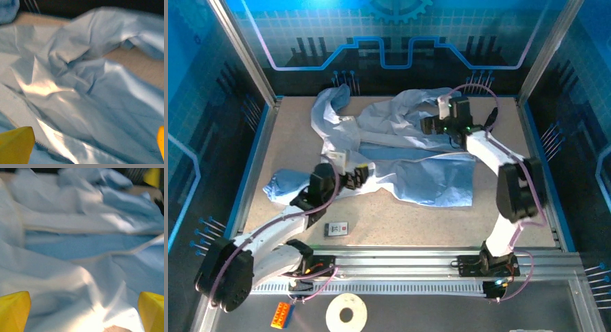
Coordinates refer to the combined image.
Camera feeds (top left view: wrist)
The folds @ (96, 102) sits 14 centimetres from the gripper's fingertips.
